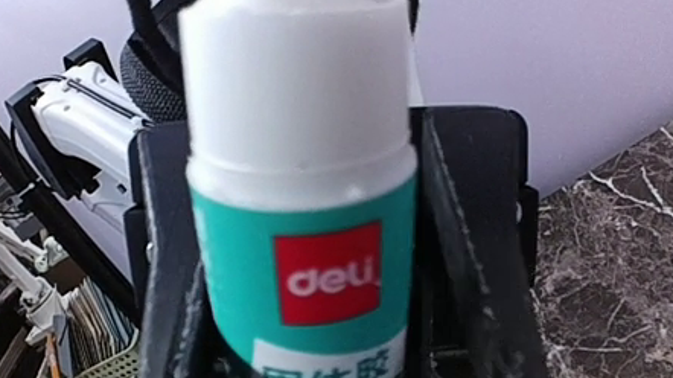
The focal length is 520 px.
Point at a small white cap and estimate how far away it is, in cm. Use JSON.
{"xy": [297, 58], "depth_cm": 4.2}
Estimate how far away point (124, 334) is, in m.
0.767
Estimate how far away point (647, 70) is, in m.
0.583
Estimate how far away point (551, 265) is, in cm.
51.7
